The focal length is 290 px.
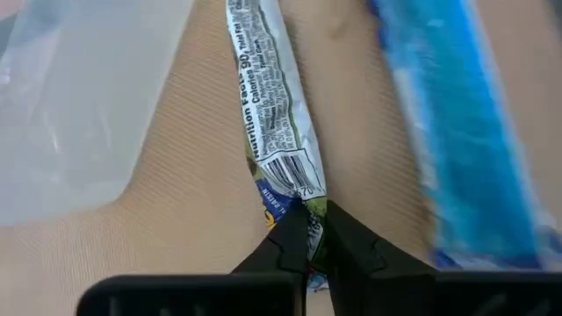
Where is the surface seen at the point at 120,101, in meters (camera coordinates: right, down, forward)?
(-0.093, -0.034, 0.161)

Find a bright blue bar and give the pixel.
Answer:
[457,132]

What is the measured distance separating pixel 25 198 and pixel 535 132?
0.267m

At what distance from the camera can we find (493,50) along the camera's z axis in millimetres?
115

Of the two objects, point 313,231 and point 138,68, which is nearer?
point 313,231

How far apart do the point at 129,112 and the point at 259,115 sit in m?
0.095

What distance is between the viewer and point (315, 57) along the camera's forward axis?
134 millimetres

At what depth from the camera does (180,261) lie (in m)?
0.143

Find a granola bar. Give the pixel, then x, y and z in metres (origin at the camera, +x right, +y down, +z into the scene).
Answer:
[277, 140], at (-0.002, -0.007, 0.102)

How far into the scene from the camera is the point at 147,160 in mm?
153

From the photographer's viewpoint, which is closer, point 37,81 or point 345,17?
point 345,17

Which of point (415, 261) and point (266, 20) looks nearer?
point (415, 261)

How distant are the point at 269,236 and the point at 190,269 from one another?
84 millimetres

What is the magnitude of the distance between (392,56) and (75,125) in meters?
0.178

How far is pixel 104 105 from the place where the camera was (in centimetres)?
16.4

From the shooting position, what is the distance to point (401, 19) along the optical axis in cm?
10.5

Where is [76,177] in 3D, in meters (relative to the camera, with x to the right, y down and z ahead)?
(-0.120, 0.010, 0.164)

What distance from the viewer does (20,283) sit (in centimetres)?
16.8

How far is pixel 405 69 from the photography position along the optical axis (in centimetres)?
10.4
